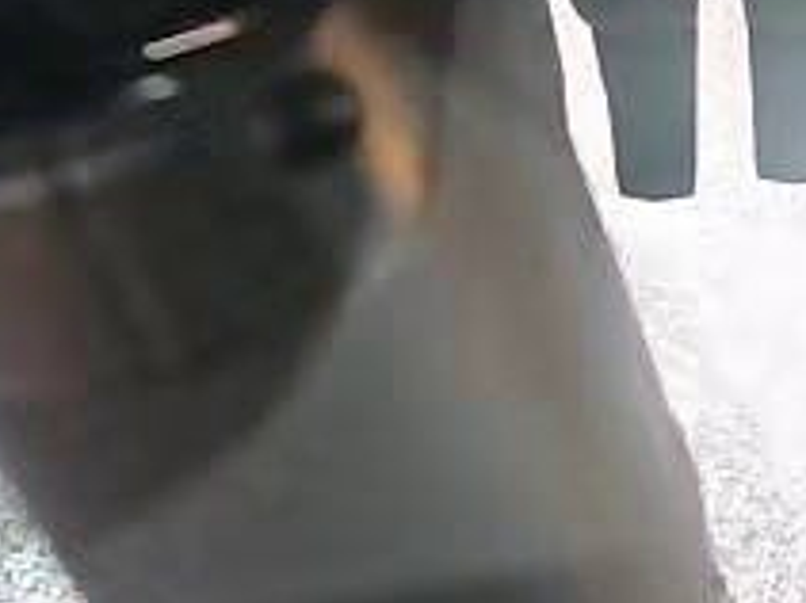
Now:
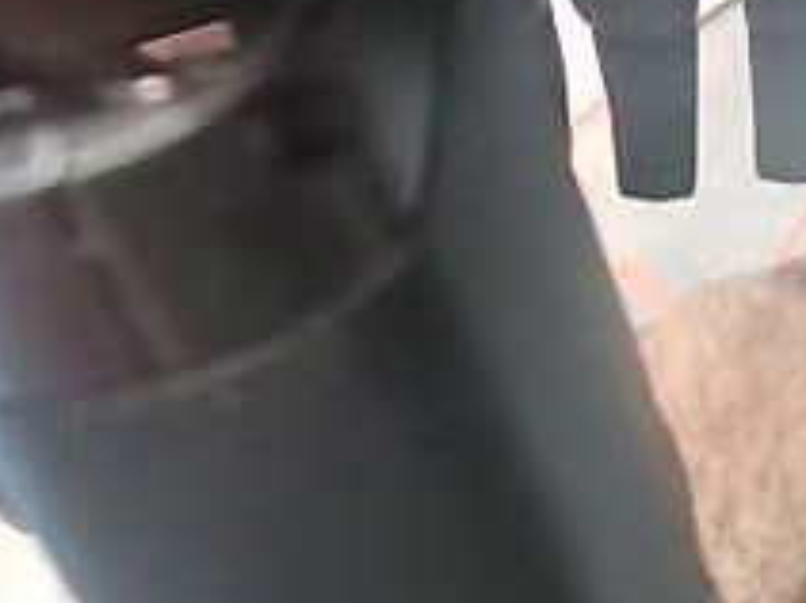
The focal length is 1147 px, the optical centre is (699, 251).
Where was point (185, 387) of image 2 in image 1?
on the gripper
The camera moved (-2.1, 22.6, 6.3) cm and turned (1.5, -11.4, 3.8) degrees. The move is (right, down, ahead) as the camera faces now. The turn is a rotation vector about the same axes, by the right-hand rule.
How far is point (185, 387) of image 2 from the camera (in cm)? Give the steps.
In image 1: it moves with the camera, so can't triangulate
Depth by eye ≈ 5.3 cm
